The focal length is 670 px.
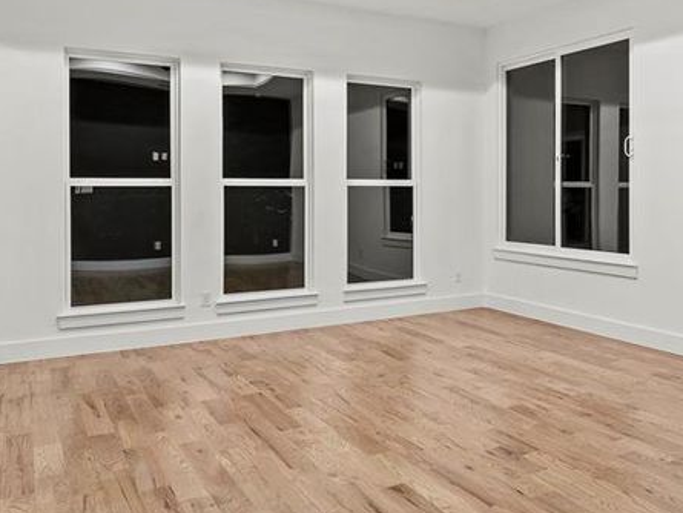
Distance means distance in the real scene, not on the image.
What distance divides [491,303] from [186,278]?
3.00m

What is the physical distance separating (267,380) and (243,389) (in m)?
0.22

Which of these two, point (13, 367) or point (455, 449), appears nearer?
point (455, 449)

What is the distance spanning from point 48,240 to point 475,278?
3.86 m

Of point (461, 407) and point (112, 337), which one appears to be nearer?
point (461, 407)

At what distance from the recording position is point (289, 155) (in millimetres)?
5960

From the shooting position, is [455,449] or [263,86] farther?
[263,86]

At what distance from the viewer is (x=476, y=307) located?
6691 mm

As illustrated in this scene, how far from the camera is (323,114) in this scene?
19.1 ft

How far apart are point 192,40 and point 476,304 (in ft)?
11.9

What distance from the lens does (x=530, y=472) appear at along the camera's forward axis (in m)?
2.87

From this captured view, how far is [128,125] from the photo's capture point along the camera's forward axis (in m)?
5.31

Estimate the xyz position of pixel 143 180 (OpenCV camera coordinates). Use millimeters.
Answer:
(-1500, -596, 5255)

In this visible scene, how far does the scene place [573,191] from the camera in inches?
228

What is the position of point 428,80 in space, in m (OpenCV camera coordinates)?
(0.85, -1.70, 6.33)

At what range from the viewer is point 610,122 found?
5.34m

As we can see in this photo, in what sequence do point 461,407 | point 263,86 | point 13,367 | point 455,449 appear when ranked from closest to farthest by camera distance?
point 455,449
point 461,407
point 13,367
point 263,86

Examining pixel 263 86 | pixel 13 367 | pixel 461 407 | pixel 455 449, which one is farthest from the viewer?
pixel 263 86

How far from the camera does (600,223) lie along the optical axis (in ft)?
18.1

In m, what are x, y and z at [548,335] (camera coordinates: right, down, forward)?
(1.68, 0.63, 5.41)

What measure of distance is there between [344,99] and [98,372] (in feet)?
9.70

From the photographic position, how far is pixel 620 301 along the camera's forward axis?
520 cm

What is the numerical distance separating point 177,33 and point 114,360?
248 centimetres
